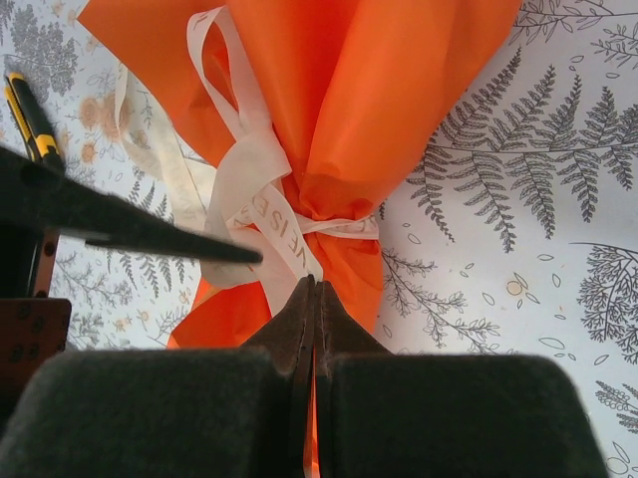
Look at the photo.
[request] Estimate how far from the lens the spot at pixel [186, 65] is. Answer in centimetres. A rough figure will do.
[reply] Along the camera's viewing axis, the spot at pixel [186, 65] is 24 centimetres out.
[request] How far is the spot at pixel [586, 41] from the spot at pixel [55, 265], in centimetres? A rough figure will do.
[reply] The actual distance between the spot at pixel [586, 41] and the spot at pixel [55, 265] is close to 51 centimetres.
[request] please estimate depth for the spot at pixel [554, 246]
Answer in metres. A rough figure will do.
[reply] The depth of the spot at pixel [554, 246] is 0.19 metres.
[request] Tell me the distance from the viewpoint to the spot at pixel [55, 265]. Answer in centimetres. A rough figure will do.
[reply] Relative to the camera, the spot at pixel [55, 265] sits at a depth of 43 centimetres.
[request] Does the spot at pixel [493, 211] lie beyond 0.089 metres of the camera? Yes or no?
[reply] yes
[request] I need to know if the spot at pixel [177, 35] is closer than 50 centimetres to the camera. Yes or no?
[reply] yes
